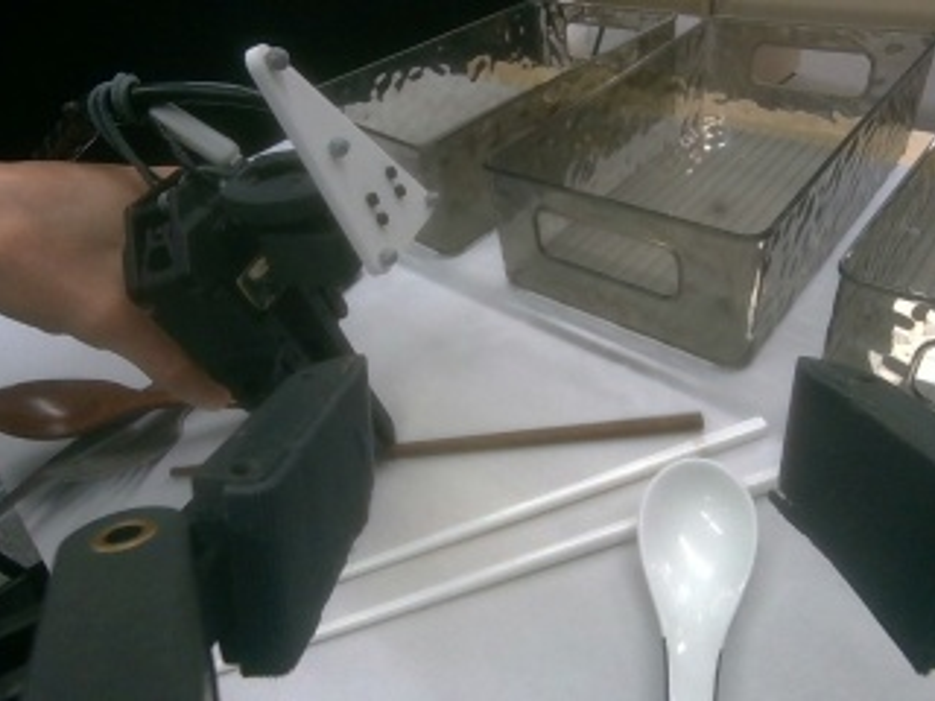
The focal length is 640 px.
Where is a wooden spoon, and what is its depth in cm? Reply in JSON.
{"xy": [48, 404], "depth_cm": 30.4}
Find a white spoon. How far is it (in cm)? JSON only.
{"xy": [693, 550], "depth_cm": 23.1}
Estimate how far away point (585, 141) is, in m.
0.400
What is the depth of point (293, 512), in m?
0.066
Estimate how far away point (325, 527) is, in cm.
7.4
